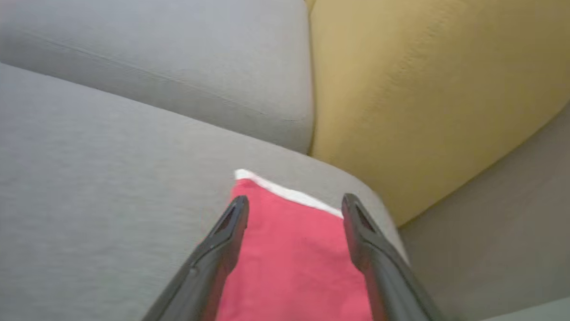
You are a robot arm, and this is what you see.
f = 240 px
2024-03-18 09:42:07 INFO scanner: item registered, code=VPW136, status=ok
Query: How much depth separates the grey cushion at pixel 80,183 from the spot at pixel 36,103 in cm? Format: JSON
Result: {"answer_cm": 4.6}
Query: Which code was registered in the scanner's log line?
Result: The registered code was VPW136.
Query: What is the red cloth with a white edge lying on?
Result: The red cloth is lying on a grey sofa seat.
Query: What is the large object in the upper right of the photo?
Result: A yellow cushion
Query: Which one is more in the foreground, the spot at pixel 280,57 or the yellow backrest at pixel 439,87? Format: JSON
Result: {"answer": "yellow backrest at pixel 439,87"}
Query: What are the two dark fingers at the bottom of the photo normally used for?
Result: They are normally used for gripping and holding objects.
